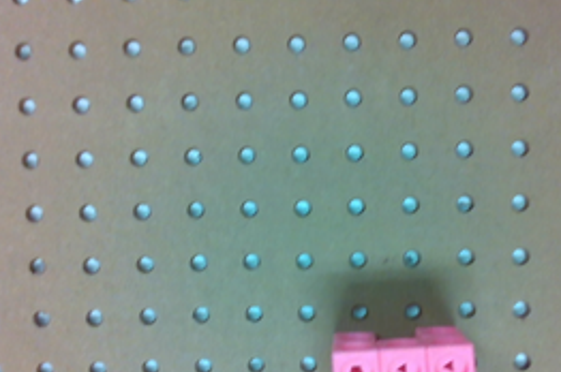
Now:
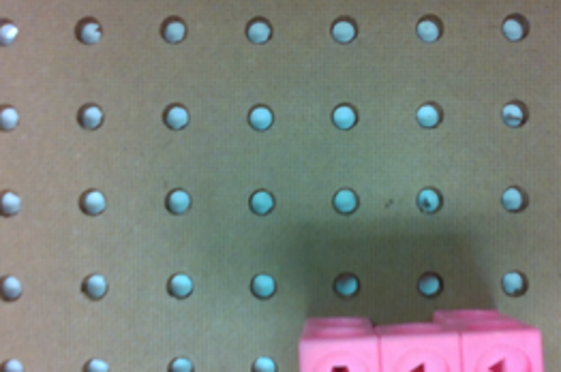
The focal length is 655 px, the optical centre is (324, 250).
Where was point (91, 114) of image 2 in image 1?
[196, 208]
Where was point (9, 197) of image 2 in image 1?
[145, 260]
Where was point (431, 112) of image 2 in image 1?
[411, 202]
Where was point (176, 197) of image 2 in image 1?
[250, 258]
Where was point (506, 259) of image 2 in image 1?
[461, 294]
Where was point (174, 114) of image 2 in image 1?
[247, 206]
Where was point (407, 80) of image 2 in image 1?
[396, 182]
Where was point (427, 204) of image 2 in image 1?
[410, 259]
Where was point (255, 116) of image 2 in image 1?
[299, 206]
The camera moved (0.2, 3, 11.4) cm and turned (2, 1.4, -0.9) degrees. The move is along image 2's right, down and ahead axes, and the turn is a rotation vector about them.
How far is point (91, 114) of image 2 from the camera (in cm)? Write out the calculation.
Same point in image 1: (196, 208)
Lens distortion: small
With the camera's turn undone = (196, 208) rotated by (-2, -1.4, 0.9) degrees = (180, 229)
Disparity in y = 229 − 114 = 115 px
Pixels from centre = 229 − 250 = -21 px
Depth = (focal length × move down − pixels from centre × move ahead) ÷ disparity = (655 × 3 − (-21) × 11.4) ÷ 115 = (1965 − (-239.4)) ÷ 115 = 2204.4 ÷ 115 = 19.2 cm
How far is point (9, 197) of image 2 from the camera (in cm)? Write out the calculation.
Same point in image 1: (145, 260)
Lens distortion: small
With the camera's turn undone = (145, 260) rotated by (-2, -1.4, 0.9) degrees = (127, 280)
Disparity in x = 127 − 9 = 118 px
Pixels from centre = 127 − 324 = -197 px
Depth = (focal length × move right − pixels from centre × move ahead) ÷ disparity = (655 × 0.2 − (-197) × 11.4) ÷ 118 = (131 − (-2245.8)) ÷ 118 = 2376.8 ÷ 118 = 20.1 cm
